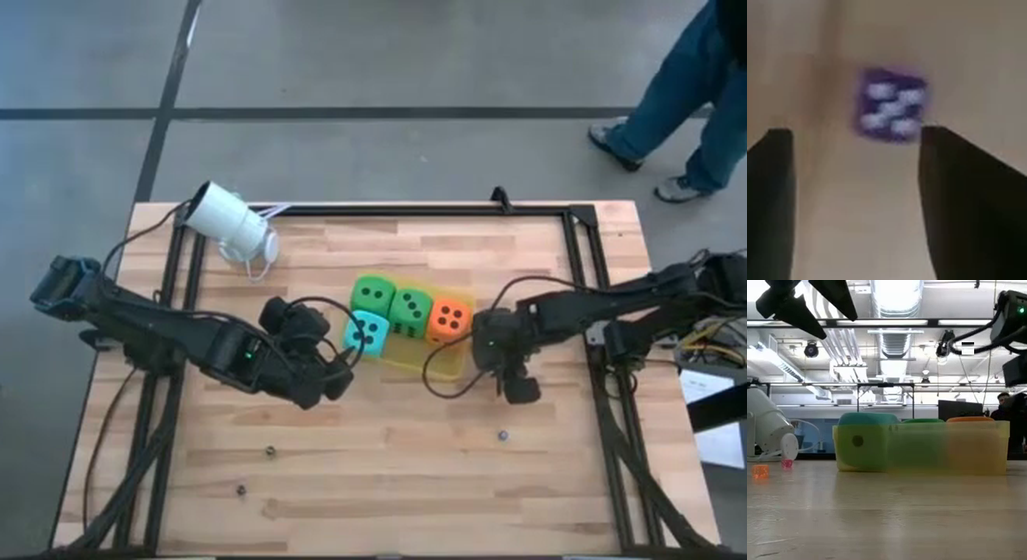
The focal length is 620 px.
The z-distance from the camera to pixel (987,29) is thirteen centimetres.
The picture puts pixel (747,217) at a depth of seven centimetres.
The tiny purple die at (889,102) has a depth from the camera of thirteen centimetres.
